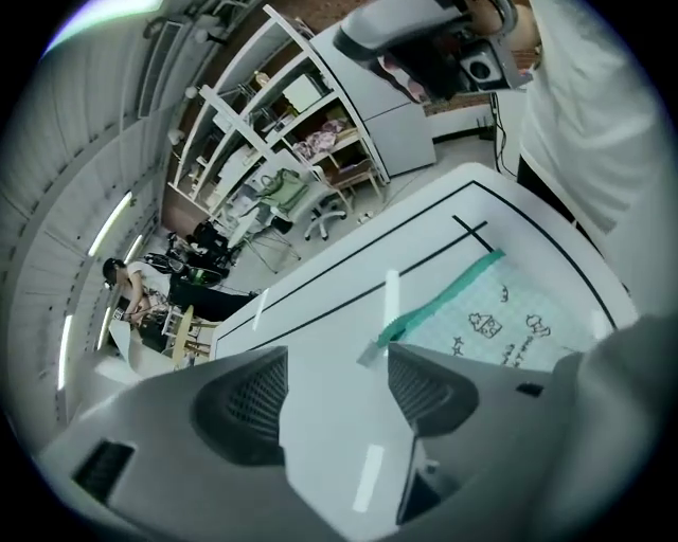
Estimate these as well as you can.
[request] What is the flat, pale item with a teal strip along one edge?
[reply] It looks like a zip pouch or bag with small drawings on it.
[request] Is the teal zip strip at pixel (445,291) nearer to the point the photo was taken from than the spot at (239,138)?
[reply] yes
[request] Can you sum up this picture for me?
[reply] A fisheye view from a gripper shows its two jaws over a white table with a zip pouch on it, in a room with shelves, chairs and people.
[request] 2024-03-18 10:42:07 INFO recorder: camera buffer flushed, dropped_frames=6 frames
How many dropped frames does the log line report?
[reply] 6 frames
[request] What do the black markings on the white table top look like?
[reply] They are straight black lines, some running along the table's edges and two crossing each other near a corner.
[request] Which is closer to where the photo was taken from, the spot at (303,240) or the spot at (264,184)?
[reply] It looks like the spot at (264,184) is nearer.
